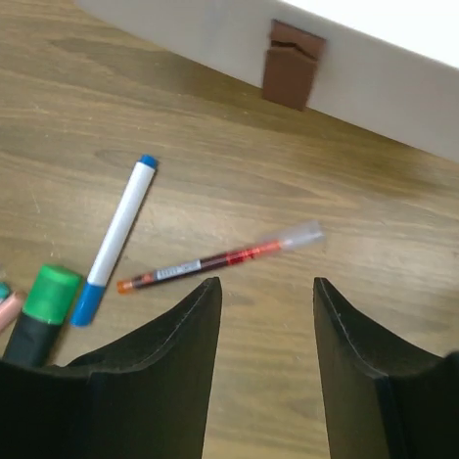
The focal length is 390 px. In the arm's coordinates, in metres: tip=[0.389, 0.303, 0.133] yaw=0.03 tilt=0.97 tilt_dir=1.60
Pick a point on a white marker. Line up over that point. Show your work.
White marker: at (115, 238)
Going straight down, the gripper lands at: (273, 283)
Offset right in the picture ≈ -0.104 m
Offset up in the picture ≈ 0.031 m
Picture right, in the arm's axes = (cos(yaw), sin(yaw)) = (cos(0.03), sin(0.03)) = (1.000, 0.030)
Picture up, in the arm's axes = (-sin(yaw), cos(yaw)) = (-0.030, 1.000)
Move = offset right × picture right + offset up × picture up = -0.104 × (1.000, 0.030) + 0.031 × (-0.030, 1.000) = (-0.105, 0.028) m
New position = tip + move = (0.389, 0.303) + (-0.105, 0.028) = (0.284, 0.331) m
Distance to move = √((-0.105)² + 0.028²) = 0.109 m
Lined up already (within 0.02 m)? 0.109 ≥ 0.02, so no
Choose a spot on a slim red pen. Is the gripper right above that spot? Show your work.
Slim red pen: at (217, 260)
Going straight down, the gripper lands at: (273, 283)
Offset right in the picture ≈ -0.037 m
Offset up in the picture ≈ 0.015 m
Picture right, in the arm's axes = (cos(yaw), sin(yaw)) = (cos(0.03), sin(0.03)) = (1.000, 0.030)
Picture up, in the arm's axes = (-sin(yaw), cos(yaw)) = (-0.030, 1.000)
Move = offset right × picture right + offset up × picture up = -0.037 × (1.000, 0.030) + 0.015 × (-0.030, 1.000) = (-0.037, 0.014) m
New position = tip + move = (0.389, 0.303) + (-0.037, 0.014) = (0.352, 0.317) m
Distance to move = √((-0.037)² + 0.014²) = 0.040 m
Lined up (within 0.02 m)? 0.040 ≥ 0.02, so no
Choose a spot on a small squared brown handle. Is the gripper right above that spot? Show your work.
Small squared brown handle: at (291, 66)
Going straight down, the gripper lands at: (273, 283)
Offset right in the picture ≈ 0.011 m
Offset up in the picture ≈ 0.082 m
Picture right, in the arm's axes = (cos(yaw), sin(yaw)) = (cos(0.03), sin(0.03)) = (1.000, 0.030)
Picture up, in the arm's axes = (-sin(yaw), cos(yaw)) = (-0.030, 1.000)
Move = offset right × picture right + offset up × picture up = 0.011 × (1.000, 0.030) + 0.082 × (-0.030, 1.000) = (0.009, 0.082) m
New position = tip + move = (0.389, 0.303) + (0.009, 0.082) = (0.398, 0.385) m
Distance to move = √(0.009² + 0.082²) = 0.082 m
Lined up (within 0.02 m)? 0.082 ≥ 0.02, so no
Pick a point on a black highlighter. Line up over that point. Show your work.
Black highlighter: at (40, 315)
Going straight down, the gripper lands at: (273, 283)
Offset right in the picture ≈ -0.150 m
Offset up in the picture ≈ -0.020 m
Picture right, in the arm's axes = (cos(yaw), sin(yaw)) = (cos(0.03), sin(0.03)) = (1.000, 0.030)
Picture up, in the arm's axes = (-sin(yaw), cos(yaw)) = (-0.030, 1.000)
Move = offset right × picture right + offset up × picture up = -0.150 × (1.000, 0.030) + (-0.020) × (-0.030, 1.000) = (-0.149, -0.025) m
New position = tip + move = (0.389, 0.303) + (-0.149, -0.025) = (0.240, 0.278) m
Distance to move = √((-0.149)² + (-0.025)²) = 0.151 m
Lined up already (within 0.02 m)? 0.151 ≥ 0.02, so no
